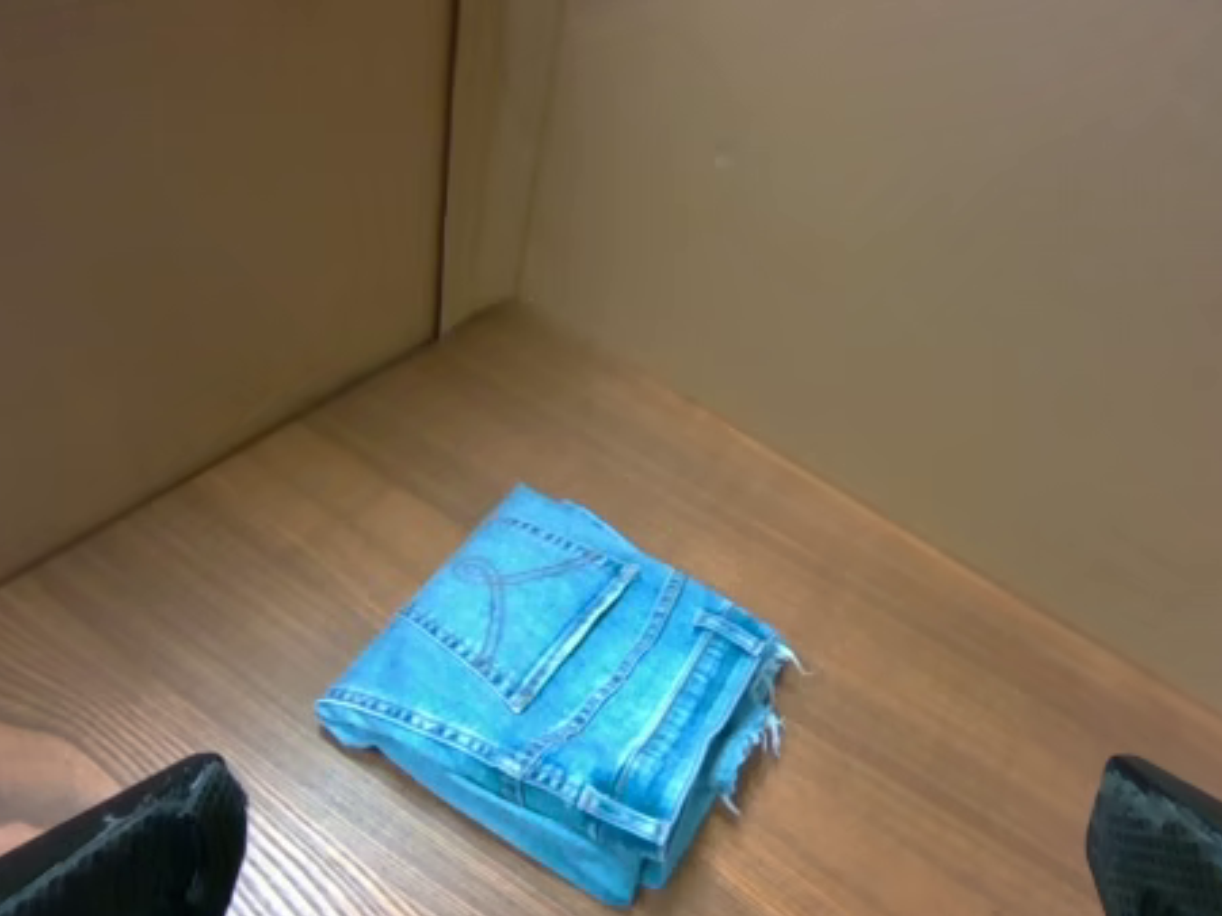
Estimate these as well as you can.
In camera coordinates, the stitched back pocket has a depth of 591 mm.
The estimated width of the blue cloth is 239 mm.
From the lens, the blue cloth is about 551 mm away.
